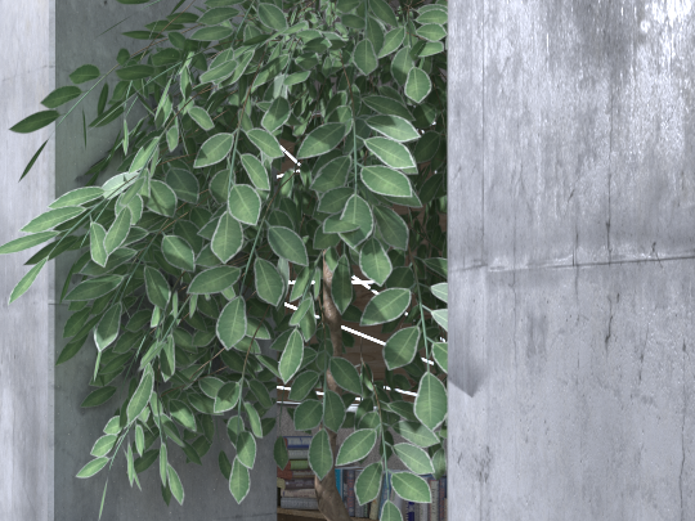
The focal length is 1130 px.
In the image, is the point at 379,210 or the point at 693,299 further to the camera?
the point at 379,210

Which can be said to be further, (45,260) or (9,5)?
(9,5)

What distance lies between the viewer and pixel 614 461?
42.2 inches

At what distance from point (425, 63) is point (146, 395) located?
57cm

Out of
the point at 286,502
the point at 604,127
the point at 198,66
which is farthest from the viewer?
the point at 286,502

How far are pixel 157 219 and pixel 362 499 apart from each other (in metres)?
0.46

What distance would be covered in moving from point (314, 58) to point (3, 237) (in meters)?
0.72

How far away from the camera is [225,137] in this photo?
4.44ft

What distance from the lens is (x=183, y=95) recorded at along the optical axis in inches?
60.8

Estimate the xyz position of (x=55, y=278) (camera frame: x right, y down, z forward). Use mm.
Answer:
(-449, 27, 1712)

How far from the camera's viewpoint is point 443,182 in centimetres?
147

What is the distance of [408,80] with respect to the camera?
1.38m

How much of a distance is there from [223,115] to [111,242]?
392 millimetres

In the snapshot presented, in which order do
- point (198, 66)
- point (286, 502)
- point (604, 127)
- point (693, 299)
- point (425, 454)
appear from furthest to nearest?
point (286, 502)
point (198, 66)
point (425, 454)
point (604, 127)
point (693, 299)

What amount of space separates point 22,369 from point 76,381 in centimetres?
9

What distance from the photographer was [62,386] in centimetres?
170

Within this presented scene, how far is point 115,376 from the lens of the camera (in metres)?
1.74

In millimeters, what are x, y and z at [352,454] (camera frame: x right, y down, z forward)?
(6, 238, 1374)

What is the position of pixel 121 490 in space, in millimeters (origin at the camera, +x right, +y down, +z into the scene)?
(-364, 371, 1776)

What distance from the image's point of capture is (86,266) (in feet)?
4.71

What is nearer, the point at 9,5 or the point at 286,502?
the point at 9,5

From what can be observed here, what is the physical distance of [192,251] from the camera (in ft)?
4.78

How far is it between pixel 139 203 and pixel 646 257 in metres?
0.64
